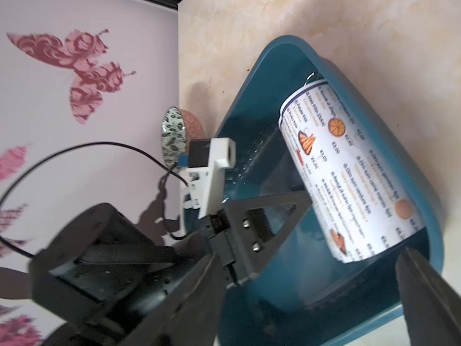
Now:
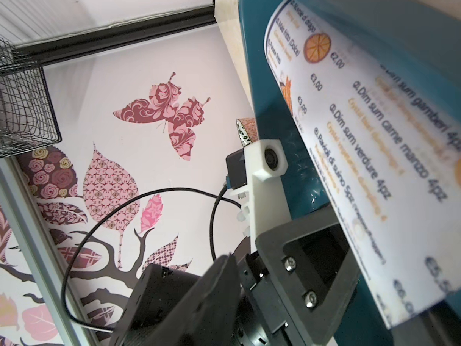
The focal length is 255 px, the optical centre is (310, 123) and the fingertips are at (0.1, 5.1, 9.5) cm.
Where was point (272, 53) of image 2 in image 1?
[297, 110]
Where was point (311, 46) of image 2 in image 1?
[333, 125]
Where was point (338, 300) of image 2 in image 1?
[274, 248]
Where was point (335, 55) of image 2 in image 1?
[348, 136]
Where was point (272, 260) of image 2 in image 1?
[235, 218]
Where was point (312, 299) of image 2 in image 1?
[257, 246]
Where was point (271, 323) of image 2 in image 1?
[223, 259]
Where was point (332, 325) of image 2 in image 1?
[268, 262]
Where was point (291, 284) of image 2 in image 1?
[245, 235]
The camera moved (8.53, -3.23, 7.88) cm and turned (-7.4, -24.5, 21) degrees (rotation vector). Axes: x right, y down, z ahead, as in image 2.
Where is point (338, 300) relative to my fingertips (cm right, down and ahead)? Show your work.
In image 1: (274, 248)
Lens distortion: small
Without the rotation = (274, 248) rotated by (7.4, 24.5, -21) degrees = (425, 201)
Disparity in y = 201 - 300 = -99 px
Pixels from centre = 201 - 123 = 78 px
Depth = (focal length * move down - pixels from centre * move ahead) / disparity = (255 * (-3.23) - 78 * 7.88) / (-99) = (-823.65 - 614.64) / (-99) = -1438.29 / (-99) = 14.5 cm
Right of the camera: about 1.6 cm
Down from the camera: about 9.4 cm
From the fingertips = (right, down, depth) - fingertips = (1.6, 9.4, 14.5) - (0.1, 5.1, 9.5) = (1.5, 4.3, 5.0) cm
Is that point where the fingertips would close? no
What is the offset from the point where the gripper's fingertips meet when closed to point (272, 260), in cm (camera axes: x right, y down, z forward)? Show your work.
In image 1: (235, 218)
Lens distortion: small
Without the rotation = (235, 218) rotated by (7.4, 24.5, -21) degrees = (376, 182)
Disparity in x = 376 - 272 = 104 px
Pixels from centre = 376 - 310 = 66 px
Depth = (focal length * move right - pixels from centre * move ahead) / disparity = (255 * 8.53 - 66 * 7.88) / 104 = (2175.15 - 520.08) / 104 = 1655.07 / 104 = 15.9 cm
Right of the camera: about -2.4 cm
Down from the camera: about 8.0 cm
From the fingertips = (right, down, depth) - fingertips = (-2.4, 8.0, 15.9) - (0.1, 5.1, 9.5) = (-2.5, 2.9, 6.4) cm
Is that point where the fingertips would close? no
